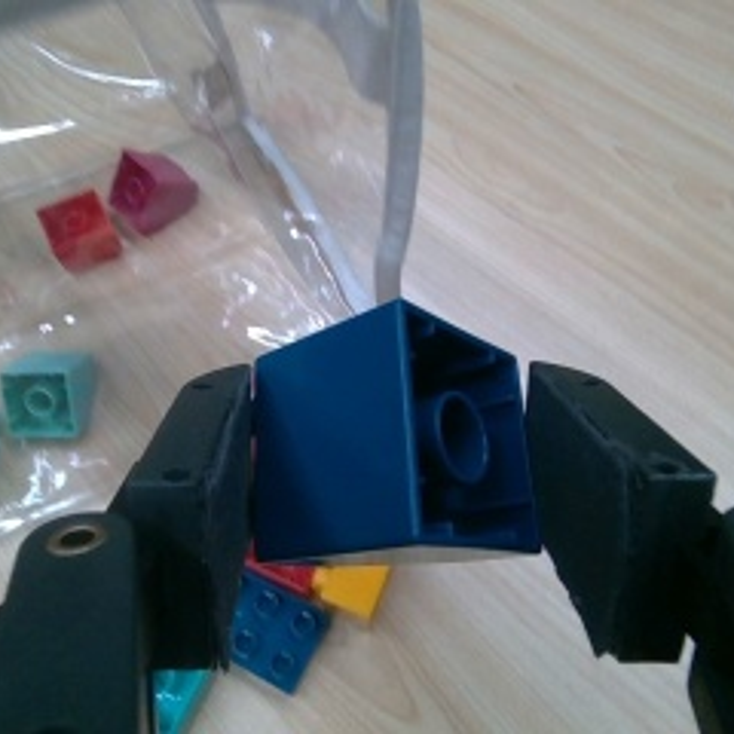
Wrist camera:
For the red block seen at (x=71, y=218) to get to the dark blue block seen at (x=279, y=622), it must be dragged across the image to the right.
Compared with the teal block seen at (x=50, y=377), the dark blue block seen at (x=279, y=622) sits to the right in the photo.
